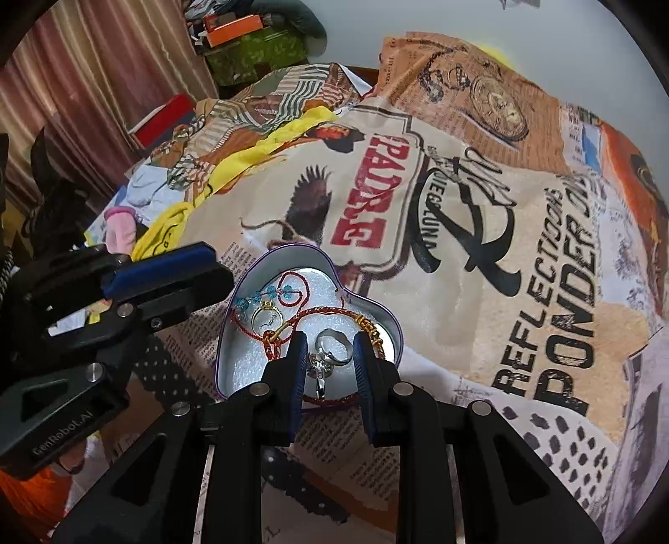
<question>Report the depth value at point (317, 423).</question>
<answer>Approx. 13.5 cm</answer>
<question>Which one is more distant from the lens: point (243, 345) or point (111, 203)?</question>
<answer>Point (111, 203)</answer>
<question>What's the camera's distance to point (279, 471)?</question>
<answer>Approx. 11.9 cm</answer>
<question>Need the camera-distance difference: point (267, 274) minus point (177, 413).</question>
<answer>Approx. 9.7 cm</answer>
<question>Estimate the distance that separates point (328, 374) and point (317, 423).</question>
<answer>Approx. 3.9 cm</answer>
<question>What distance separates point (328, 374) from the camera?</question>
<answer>Approx. 12.4 cm</answer>
